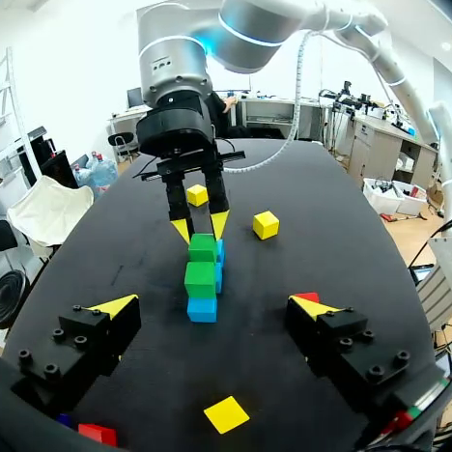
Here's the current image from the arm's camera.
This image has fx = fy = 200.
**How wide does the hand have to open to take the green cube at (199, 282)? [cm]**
3.2 cm

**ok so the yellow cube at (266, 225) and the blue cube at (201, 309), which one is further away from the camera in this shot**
The yellow cube

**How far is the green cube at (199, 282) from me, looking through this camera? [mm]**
206 mm

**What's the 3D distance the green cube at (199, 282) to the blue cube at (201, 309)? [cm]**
3.3 cm

